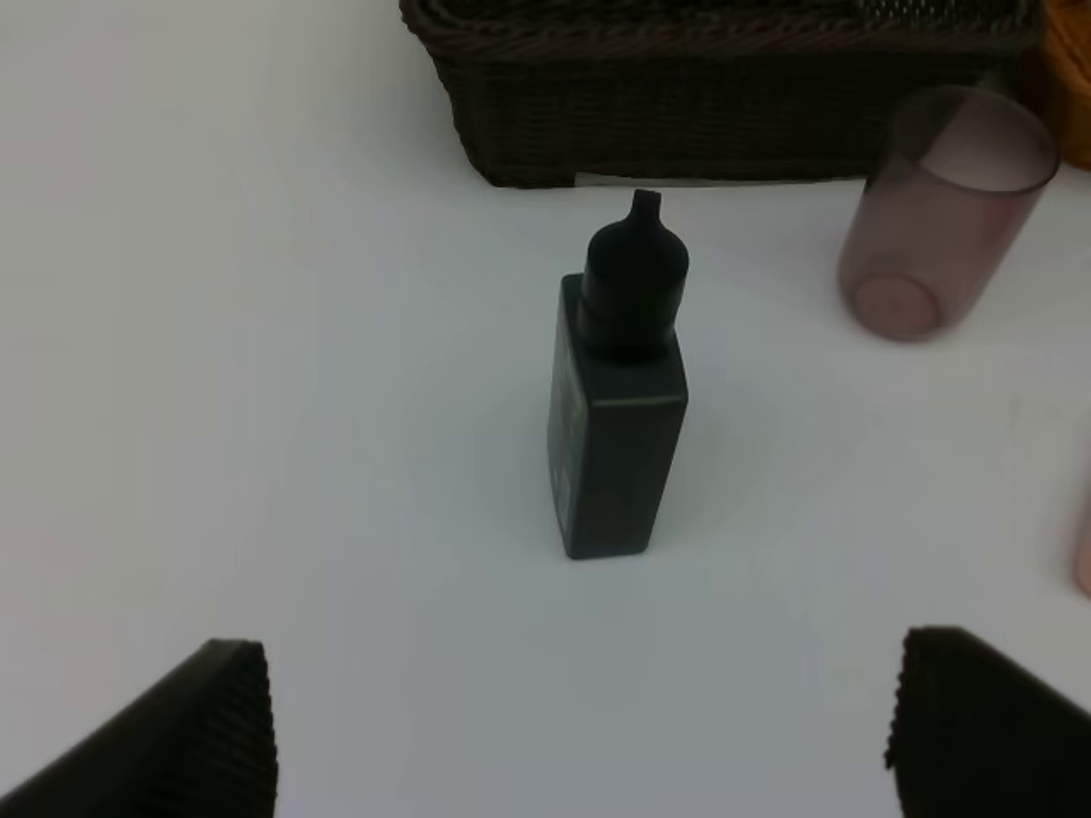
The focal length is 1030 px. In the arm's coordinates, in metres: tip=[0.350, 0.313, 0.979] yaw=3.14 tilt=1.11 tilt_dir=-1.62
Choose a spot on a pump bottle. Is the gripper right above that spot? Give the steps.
Pump bottle: at (617, 418)
Where the gripper would land: below the picture
Error right in the picture ≈ 0.032 m
Error up in the picture ≈ 0.157 m
Picture right, in the arm's axes = (cos(yaw), sin(yaw)) = (cos(3.14), sin(3.14)) = (-1.000, 0.002)
Picture up, in the arm's axes = (-sin(yaw), cos(yaw)) = (-0.002, -1.000)
Move = error right × picture right + error up × picture up = 0.032 × (-1.000, 0.002) + 0.157 × (-0.002, -1.000) = (-0.032, -0.157) m
Goal = tip + move = (0.350, 0.313) + (-0.032, -0.157) = (0.318, 0.156) m
Distance to move = √((-0.032)² + (-0.157)²) = 0.160 m
Lined up (within 0.02 m)? 0.160 ≥ 0.02, so no
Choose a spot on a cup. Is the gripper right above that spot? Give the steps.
Cup: at (946, 212)
Where the gripper would land: below the picture
Error right in the picture ≈ 0.174 m
Error up in the picture ≈ 0.279 m
Picture right, in the arm's axes = (cos(yaw), sin(yaw)) = (cos(3.14), sin(3.14)) = (-1.000, 0.002)
Picture up, in the arm's axes = (-sin(yaw), cos(yaw)) = (-0.002, -1.000)
Move = error right × picture right + error up × picture up = 0.174 × (-1.000, 0.002) + 0.279 × (-0.002, -1.000) = (-0.175, -0.279) m
Goal = tip + move = (0.350, 0.313) + (-0.175, -0.279) = (0.175, 0.034) m
Distance to move = √((-0.175)² + (-0.279)²) = 0.329 m
Lined up (within 0.02 m)? 0.329 ≥ 0.02, so no
